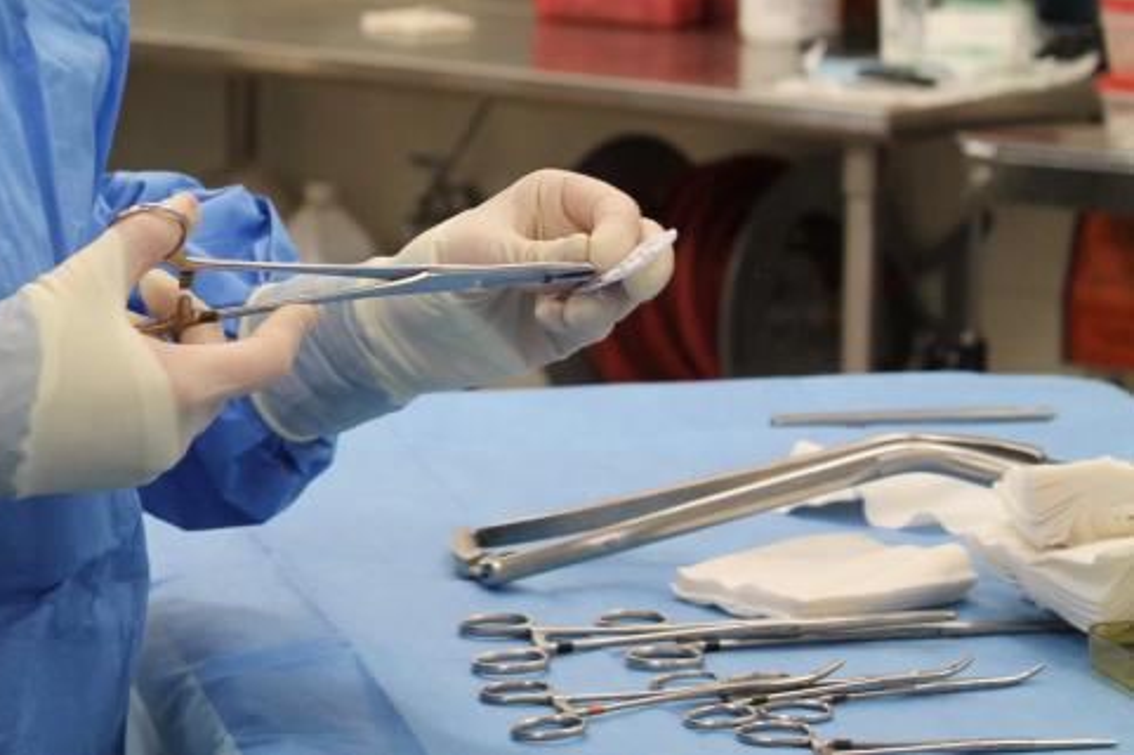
Depth to the point at (760,574), please. Reply in plain English. -> Its depth is about 6 ft.
Estimate depth: the latex surgical glove at pixel (34,395). Reply in plain English. -> About 5 ft.
From the camera, how far is the white cloth towel at pixel (828,576)? Reply in plain English. -> It's about 6 ft away.
Report the depth value at the gown sleeve at pixel (236,437). Reply in plain English. -> Its depth is about 6 ft.
Which of the point at (515,435) or the point at (409,364) is the shorter distance from the camera? Reply in plain English. -> It's the point at (409,364).
Please verify whether the lens is less than 4.1 ft from the metal surgical instrument at pixel (722,501). (yes/no) -> No
Find the depth of the surgical scissors at pixel (666,633). Reply in plain English. -> Approximately 5 ft.
